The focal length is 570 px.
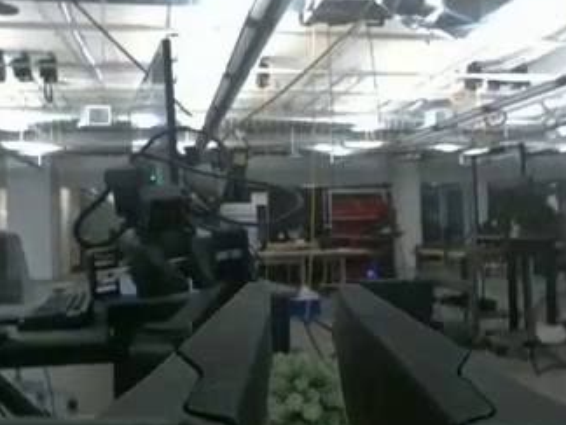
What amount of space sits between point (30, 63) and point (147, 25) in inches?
42.88

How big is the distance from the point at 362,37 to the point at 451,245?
6.168ft

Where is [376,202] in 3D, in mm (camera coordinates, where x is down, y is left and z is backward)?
(-89, -780, -4848)

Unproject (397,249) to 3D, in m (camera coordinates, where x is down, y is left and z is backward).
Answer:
(0.306, -0.952, -4.835)

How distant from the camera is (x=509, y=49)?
4720 mm

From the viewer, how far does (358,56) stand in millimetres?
4798

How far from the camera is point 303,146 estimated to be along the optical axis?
4.817 m

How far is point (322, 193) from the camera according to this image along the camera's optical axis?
15.768ft

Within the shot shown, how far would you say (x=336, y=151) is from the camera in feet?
15.916

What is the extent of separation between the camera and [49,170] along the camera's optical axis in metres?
4.431

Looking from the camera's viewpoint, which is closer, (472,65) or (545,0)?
(545,0)

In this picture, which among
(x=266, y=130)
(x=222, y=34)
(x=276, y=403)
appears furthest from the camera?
(x=266, y=130)

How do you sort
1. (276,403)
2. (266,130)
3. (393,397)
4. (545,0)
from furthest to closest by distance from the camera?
(266,130)
(545,0)
(276,403)
(393,397)

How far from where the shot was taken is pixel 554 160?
193.61 inches

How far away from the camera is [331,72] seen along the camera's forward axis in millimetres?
4748

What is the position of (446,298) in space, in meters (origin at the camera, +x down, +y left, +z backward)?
(0.703, -1.337, -4.768)

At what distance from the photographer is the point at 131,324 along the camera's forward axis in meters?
1.215

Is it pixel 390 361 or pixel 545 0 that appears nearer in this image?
pixel 390 361

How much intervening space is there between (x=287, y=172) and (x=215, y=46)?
1180 millimetres

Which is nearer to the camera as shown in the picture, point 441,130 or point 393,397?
point 393,397

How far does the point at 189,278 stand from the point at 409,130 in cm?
452.3

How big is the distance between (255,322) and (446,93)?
16.773 feet

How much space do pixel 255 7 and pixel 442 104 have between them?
2.140 meters
